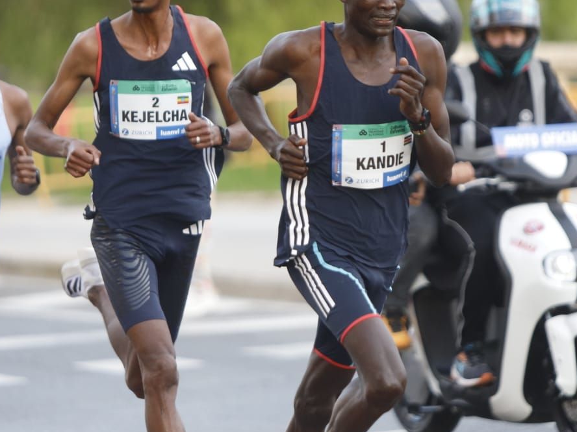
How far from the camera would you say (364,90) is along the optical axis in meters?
11.1

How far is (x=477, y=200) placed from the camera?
15.8m

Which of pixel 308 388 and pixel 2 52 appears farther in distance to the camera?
pixel 2 52

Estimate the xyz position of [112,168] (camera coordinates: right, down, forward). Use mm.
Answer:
(-603, -161, 12045)

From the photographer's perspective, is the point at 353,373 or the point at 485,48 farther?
the point at 485,48

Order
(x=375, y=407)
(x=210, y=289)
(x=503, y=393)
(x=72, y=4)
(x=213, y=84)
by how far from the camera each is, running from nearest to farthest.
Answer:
(x=375, y=407) < (x=213, y=84) < (x=503, y=393) < (x=210, y=289) < (x=72, y=4)

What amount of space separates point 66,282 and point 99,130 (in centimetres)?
161

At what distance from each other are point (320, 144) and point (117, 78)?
1187 millimetres

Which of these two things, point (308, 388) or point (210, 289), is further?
point (210, 289)

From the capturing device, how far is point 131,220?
1196 centimetres

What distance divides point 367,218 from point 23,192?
250 cm

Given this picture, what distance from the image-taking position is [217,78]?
41.2ft

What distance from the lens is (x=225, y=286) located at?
2940 cm

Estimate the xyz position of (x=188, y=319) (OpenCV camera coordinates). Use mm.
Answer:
(-745, 774, 26324)

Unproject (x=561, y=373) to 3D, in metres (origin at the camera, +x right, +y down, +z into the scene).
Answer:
(1.14, 0.66, 14.68)

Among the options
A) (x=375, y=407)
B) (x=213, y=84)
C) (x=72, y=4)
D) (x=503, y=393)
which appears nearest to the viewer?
(x=375, y=407)

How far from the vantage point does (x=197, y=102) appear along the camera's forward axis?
1230cm

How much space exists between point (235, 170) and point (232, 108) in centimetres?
4245

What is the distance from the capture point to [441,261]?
1578 cm

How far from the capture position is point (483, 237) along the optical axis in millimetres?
15660

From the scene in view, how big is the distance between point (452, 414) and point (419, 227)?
1.07m

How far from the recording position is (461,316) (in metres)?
15.9

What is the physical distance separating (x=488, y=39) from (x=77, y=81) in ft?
12.8
